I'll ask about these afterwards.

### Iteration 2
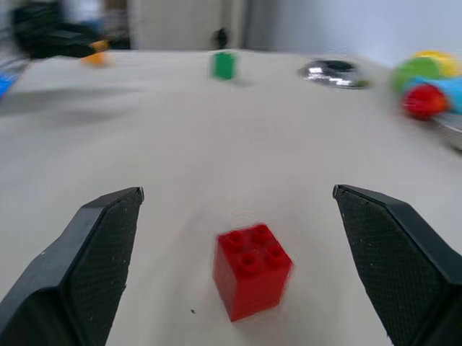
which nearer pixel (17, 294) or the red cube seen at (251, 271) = pixel (17, 294)
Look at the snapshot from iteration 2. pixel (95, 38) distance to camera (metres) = 0.372

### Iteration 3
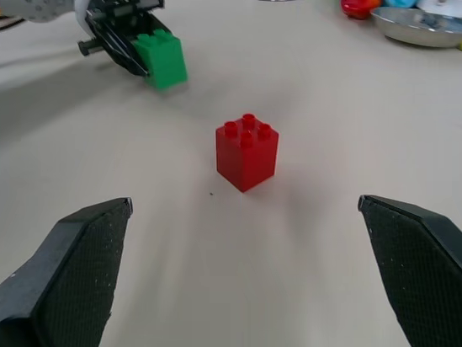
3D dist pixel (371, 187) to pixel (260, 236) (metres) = 0.093
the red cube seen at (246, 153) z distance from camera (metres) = 0.216
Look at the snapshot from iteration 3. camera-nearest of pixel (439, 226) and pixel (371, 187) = pixel (439, 226)
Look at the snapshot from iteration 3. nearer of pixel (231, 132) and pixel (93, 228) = pixel (93, 228)
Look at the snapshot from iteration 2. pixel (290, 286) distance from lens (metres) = 0.178
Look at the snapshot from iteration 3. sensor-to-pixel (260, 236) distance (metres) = 0.208
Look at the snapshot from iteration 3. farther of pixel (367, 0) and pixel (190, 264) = pixel (367, 0)
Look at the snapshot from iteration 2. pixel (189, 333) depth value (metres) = 0.152
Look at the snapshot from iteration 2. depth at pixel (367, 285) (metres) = 0.081
